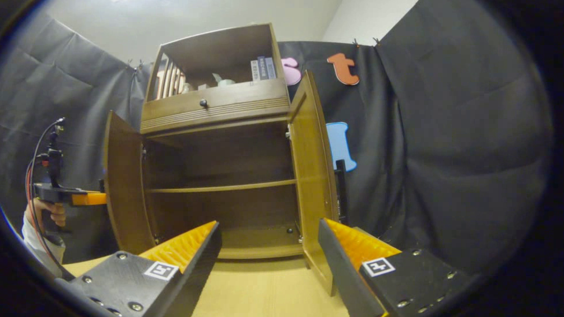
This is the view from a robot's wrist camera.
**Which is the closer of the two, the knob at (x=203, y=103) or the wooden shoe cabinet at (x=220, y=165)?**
knob

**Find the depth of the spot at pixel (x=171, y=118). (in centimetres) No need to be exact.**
55

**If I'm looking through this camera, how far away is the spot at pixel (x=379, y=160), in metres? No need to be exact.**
0.96

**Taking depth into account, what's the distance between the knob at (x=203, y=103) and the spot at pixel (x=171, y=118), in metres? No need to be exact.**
0.13

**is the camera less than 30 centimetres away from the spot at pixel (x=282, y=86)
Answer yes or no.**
no

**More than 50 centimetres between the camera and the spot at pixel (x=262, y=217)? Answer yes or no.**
yes

